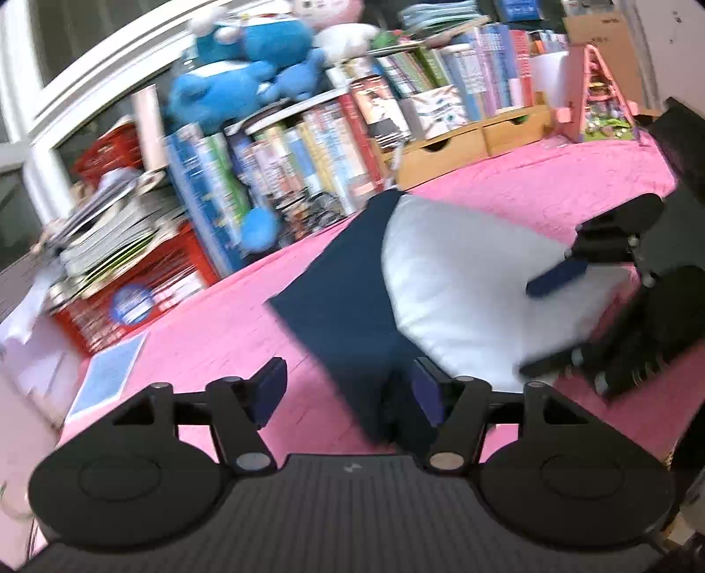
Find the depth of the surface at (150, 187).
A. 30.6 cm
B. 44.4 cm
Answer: B
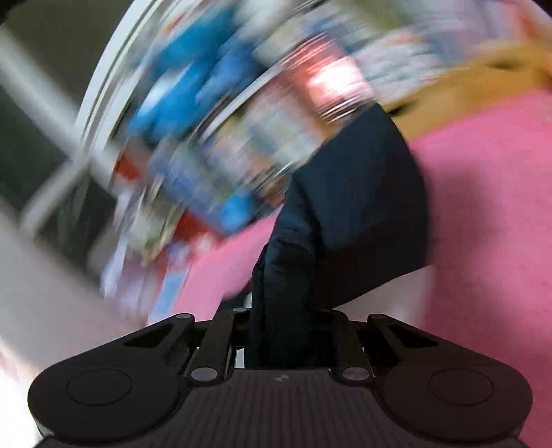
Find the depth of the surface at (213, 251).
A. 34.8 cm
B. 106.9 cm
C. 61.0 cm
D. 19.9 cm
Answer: C
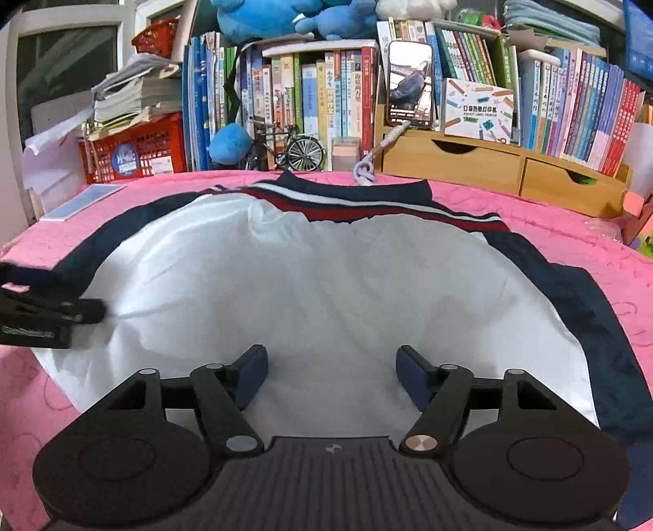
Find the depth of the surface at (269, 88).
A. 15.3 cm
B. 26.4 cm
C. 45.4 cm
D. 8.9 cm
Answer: C
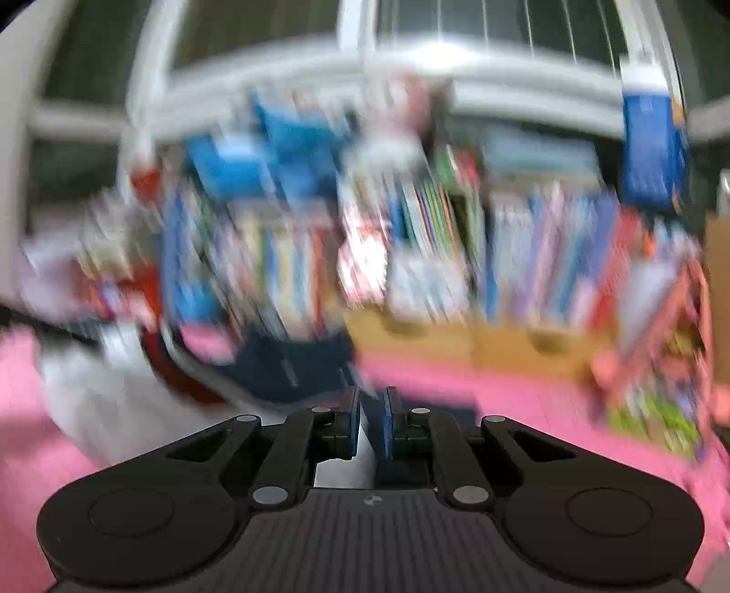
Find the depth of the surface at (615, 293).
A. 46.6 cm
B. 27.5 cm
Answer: A
